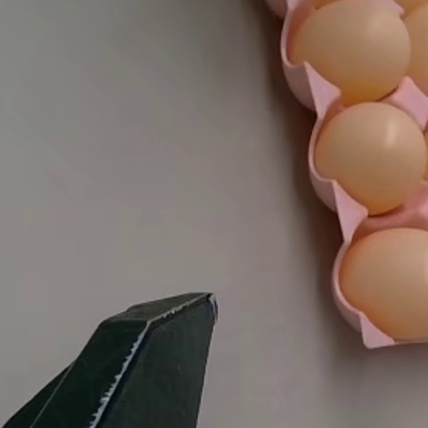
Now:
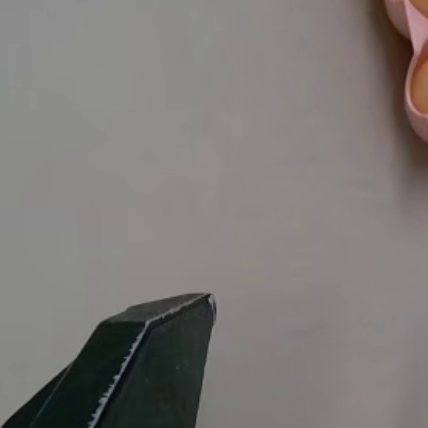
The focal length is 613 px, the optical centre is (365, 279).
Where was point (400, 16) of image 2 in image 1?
[328, 196]
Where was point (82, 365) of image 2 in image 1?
on the gripper
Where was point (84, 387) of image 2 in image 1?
on the gripper
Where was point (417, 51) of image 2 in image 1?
[348, 240]
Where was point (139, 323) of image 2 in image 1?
on the gripper
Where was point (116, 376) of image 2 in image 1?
on the gripper
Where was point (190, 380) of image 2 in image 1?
on the gripper
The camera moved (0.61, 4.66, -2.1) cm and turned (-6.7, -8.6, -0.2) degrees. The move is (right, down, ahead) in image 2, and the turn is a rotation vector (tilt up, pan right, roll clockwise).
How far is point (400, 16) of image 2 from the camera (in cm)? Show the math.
Same point in image 1: (328, 196)
Lens distortion: small
Without the rotation = (328, 196) rotated by (6.7, 8.6, 0.2) degrees = (421, 121)
Parallax in y = 121 - 16 = 105 px
Pixels from centre = 121 - 279 = -158 px
Depth = (focal length · move down - pixels from centre · move ahead) / parallax = (613 · 4.66 - (-158) · (-2.1)) / 105 = (2856.58 - 331.8) / 105 = 2524.78 / 105 = 24.0 cm
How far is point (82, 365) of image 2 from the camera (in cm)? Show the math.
Same point in image 1: it moves with the camera, so can't triangulate
Depth ≈ 6.7 cm
